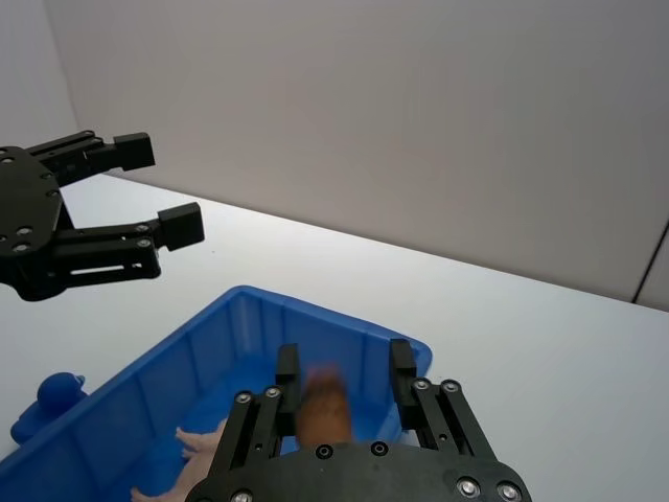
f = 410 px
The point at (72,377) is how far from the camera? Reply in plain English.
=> The estimated depth of the point at (72,377) from the camera is 11.9 in.
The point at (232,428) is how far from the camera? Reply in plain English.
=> The estimated depth of the point at (232,428) from the camera is 4.9 in.
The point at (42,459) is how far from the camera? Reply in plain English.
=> The estimated depth of the point at (42,459) from the camera is 8.8 in.
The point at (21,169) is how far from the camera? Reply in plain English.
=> The estimated depth of the point at (21,169) from the camera is 7.4 in.
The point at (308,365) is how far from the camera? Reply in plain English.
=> The estimated depth of the point at (308,365) from the camera is 13.8 in.
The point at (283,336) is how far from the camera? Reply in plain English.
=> The estimated depth of the point at (283,336) from the camera is 13.8 in.
